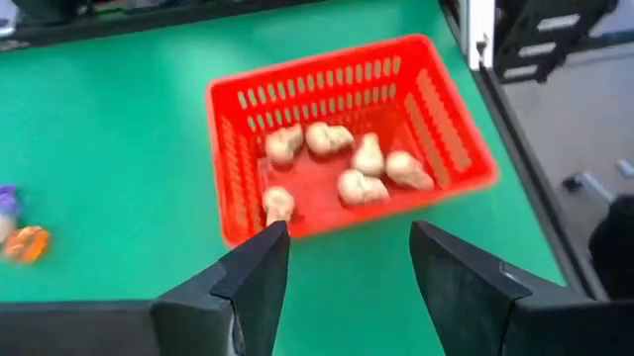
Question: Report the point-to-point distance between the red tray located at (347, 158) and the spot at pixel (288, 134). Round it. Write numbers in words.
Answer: five centimetres

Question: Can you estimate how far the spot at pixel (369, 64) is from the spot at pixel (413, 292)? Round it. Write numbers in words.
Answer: sixteen centimetres

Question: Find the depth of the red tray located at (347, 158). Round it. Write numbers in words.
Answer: twenty-four centimetres

